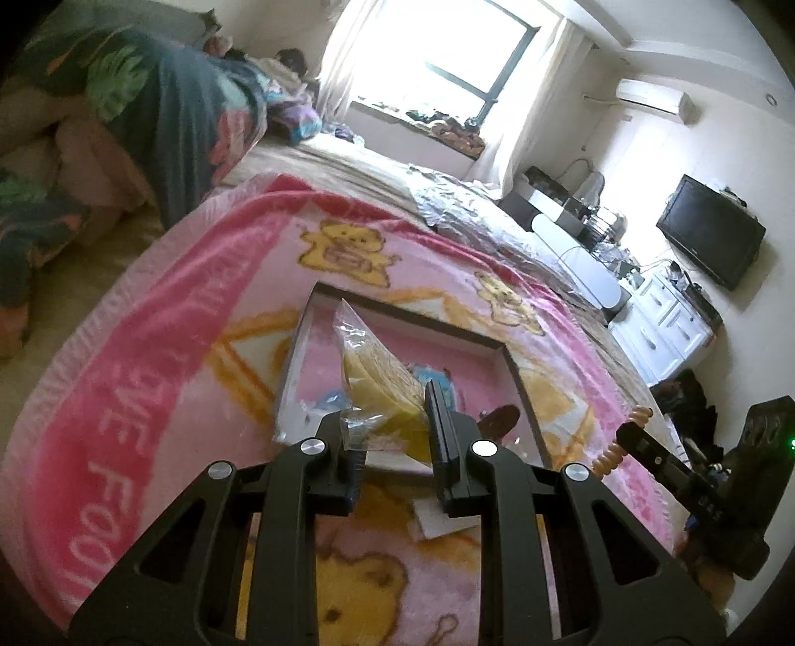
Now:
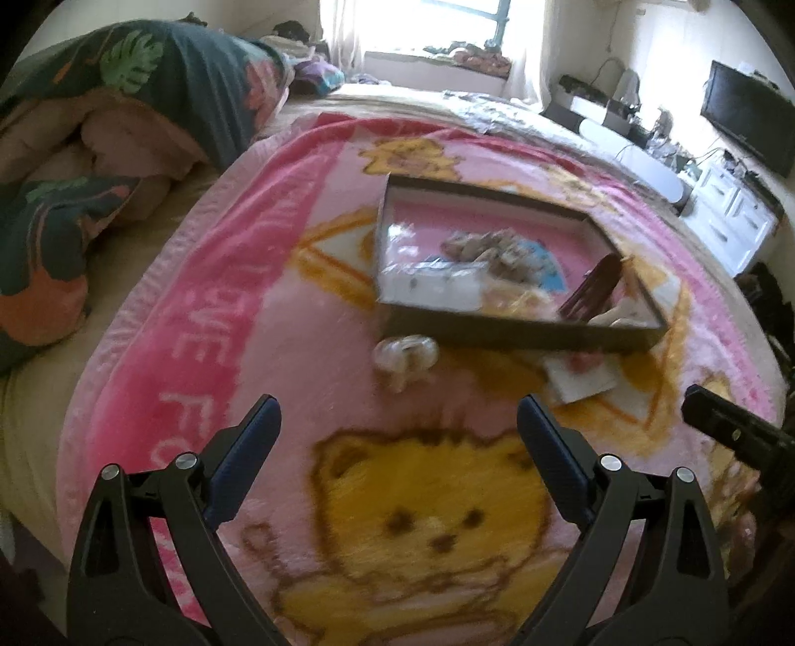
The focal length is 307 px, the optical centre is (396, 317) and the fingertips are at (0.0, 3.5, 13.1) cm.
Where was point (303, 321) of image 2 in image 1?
[211, 428]
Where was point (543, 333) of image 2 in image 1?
[416, 479]
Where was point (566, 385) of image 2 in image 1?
[429, 523]
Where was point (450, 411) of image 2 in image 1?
[323, 532]
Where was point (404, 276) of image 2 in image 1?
[301, 411]
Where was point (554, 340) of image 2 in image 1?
[426, 484]
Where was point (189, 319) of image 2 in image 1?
[114, 394]
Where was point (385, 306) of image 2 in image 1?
[277, 444]
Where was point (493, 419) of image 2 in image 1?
[359, 543]
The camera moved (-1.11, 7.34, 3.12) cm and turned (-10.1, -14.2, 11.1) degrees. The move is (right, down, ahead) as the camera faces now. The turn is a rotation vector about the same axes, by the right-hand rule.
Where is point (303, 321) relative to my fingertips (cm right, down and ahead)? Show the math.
In image 1: (211, 428)
Lens distortion: too large to triangulate
Estimated depth ≈ 23.2 cm
Right of the camera ≈ -7.3 cm
Down from the camera ≈ 0.4 cm
From the fingertips = (right, down, depth) - fingertips = (-7.3, 0.4, 23.2) - (0.0, 3.5, 13.1) = (-7.3, -3.1, 10.1) cm
Is that point where the fingertips would close? no
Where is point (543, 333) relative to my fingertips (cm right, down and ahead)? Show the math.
In image 1: (416, 479)
Lens distortion: too large to triangulate
Estimated depth ≈ 21.3 cm
Right of the camera ≈ 11.1 cm
Down from the camera ≈ 1.2 cm
From the fingertips = (right, down, depth) - fingertips = (11.1, 1.2, 21.3) - (0.0, 3.5, 13.1) = (11.1, -2.3, 8.2) cm
Is that point where the fingertips would close? no
